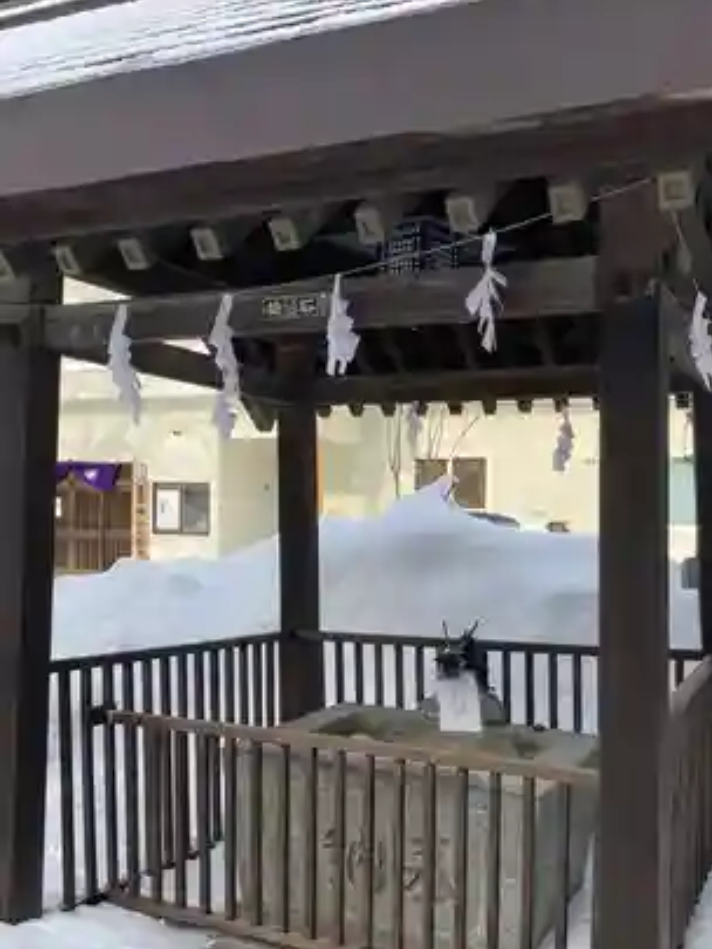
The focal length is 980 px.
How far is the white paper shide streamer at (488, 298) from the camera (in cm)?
249.4
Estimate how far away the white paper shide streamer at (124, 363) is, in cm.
306.6
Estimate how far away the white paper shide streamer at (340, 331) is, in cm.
271.1
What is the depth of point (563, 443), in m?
3.31
